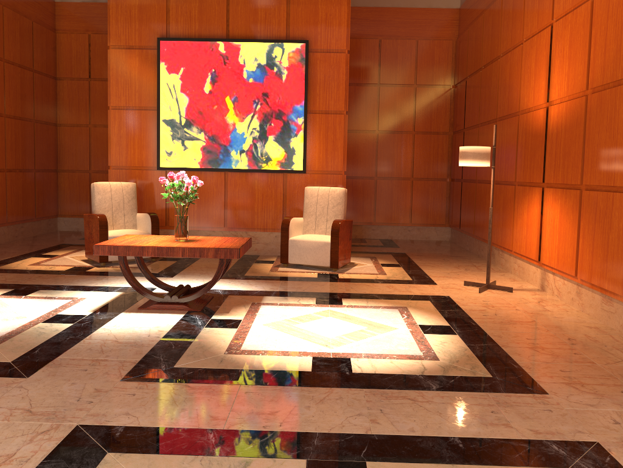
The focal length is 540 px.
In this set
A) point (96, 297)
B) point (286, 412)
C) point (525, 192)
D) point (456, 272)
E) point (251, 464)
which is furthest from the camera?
point (456, 272)

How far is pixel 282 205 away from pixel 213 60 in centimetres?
211

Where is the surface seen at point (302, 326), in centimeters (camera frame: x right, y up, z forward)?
(-7, -85, 400)

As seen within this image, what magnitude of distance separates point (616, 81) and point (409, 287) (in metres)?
2.60

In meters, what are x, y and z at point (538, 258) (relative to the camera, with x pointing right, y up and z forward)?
(2.31, -0.47, 5.51)

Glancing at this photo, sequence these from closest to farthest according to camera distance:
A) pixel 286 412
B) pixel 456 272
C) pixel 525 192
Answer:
1. pixel 286 412
2. pixel 525 192
3. pixel 456 272

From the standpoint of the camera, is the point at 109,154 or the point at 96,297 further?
the point at 109,154

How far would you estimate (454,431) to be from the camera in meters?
2.42

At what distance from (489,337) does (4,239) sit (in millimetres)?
7222

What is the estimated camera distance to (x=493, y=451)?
2.25m

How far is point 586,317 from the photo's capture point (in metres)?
4.45

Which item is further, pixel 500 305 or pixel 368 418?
pixel 500 305

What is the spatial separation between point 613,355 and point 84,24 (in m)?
9.32

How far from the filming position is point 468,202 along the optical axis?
8.18 metres

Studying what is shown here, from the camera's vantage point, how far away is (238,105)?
7.14 meters

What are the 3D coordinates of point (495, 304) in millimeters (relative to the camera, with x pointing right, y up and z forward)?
(1647, -827, 4824)

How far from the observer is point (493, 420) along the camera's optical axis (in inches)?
99.8

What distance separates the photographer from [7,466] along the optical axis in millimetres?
2056

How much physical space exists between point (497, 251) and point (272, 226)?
2967mm

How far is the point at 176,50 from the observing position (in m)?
7.11

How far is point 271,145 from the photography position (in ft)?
23.5

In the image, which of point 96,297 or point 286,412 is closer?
point 286,412

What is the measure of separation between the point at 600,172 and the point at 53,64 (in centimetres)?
870
